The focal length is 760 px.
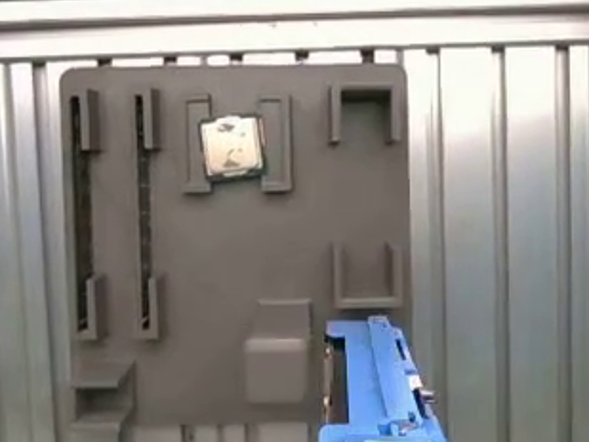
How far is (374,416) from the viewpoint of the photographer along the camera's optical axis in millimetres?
167

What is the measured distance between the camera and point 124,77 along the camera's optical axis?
0.455 m

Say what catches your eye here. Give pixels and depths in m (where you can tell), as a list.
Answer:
- disk (370, 401): 0.178 m
- grey fixture plate (233, 326)
- small square chip (233, 149): 0.443 m

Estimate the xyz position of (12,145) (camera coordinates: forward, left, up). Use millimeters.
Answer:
(467, 171, 46)

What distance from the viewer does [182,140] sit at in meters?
0.451

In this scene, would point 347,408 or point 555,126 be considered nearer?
point 347,408

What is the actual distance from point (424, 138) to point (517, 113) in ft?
0.196

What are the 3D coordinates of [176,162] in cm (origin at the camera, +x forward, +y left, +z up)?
(45.5, 7.0, 3.5)

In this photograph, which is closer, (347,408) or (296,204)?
(347,408)

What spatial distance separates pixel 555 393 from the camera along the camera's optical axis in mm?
472

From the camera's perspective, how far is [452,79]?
457 millimetres

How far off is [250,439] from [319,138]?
19.4 cm

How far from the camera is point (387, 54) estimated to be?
457 mm

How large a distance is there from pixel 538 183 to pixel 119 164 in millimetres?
256

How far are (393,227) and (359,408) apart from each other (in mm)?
294

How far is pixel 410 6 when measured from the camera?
45.4 cm

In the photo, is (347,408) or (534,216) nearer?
(347,408)

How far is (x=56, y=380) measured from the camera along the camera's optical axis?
1.570ft
